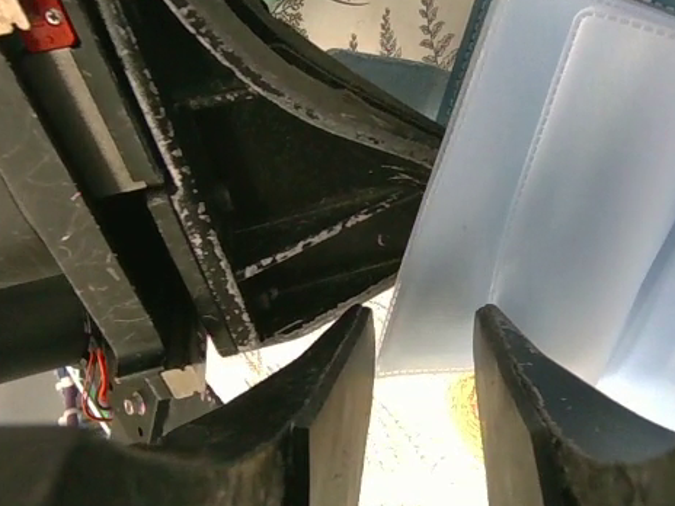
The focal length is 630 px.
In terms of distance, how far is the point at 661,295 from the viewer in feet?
0.479

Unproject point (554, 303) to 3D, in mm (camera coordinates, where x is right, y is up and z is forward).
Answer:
(52, -12, 146)

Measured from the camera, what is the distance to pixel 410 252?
139 millimetres

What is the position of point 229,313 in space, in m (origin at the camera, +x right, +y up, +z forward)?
(-0.023, -0.013, 0.144)

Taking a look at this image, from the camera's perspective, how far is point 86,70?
110 mm

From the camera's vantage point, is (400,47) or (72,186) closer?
(72,186)

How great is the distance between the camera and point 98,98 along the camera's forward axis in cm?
11.3

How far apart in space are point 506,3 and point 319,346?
7.5cm

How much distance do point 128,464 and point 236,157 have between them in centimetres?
10.1

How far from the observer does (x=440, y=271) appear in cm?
14.1

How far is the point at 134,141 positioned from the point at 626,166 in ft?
0.329

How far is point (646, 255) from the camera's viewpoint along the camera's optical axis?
142 mm

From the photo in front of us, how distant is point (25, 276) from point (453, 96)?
4.97 inches

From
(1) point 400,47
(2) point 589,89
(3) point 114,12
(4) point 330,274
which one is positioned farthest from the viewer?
(1) point 400,47

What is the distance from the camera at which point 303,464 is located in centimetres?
7.4

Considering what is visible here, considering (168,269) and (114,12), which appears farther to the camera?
(168,269)

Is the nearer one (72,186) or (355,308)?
(72,186)

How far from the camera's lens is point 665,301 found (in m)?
0.145

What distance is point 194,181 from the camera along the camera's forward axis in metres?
0.124

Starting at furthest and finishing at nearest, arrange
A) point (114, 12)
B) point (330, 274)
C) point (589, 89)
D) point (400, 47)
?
point (400, 47)
point (330, 274)
point (589, 89)
point (114, 12)

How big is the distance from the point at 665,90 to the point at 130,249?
4.53 inches

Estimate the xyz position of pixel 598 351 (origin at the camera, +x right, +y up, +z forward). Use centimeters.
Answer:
(6.7, -2.5, 15.5)

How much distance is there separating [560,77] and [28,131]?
0.097m
